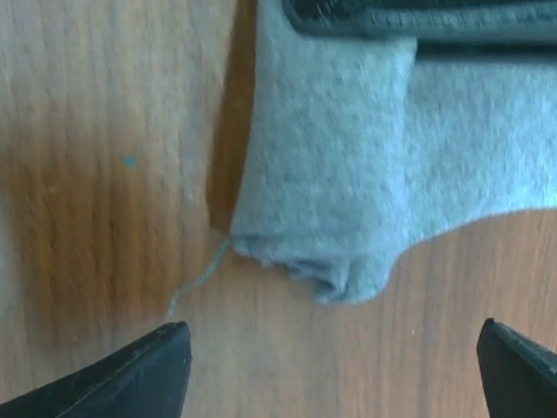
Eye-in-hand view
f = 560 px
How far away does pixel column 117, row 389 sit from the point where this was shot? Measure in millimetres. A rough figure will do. 101
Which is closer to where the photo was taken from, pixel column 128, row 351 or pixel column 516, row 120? pixel column 128, row 351
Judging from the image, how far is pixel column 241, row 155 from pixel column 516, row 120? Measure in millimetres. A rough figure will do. 93
